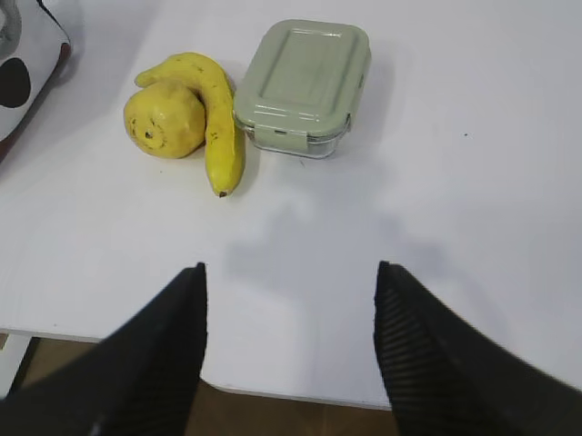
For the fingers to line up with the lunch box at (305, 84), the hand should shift 20 mm to the right.
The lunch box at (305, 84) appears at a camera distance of 384 mm.
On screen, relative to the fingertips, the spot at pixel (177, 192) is higher.
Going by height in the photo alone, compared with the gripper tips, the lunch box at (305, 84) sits higher.
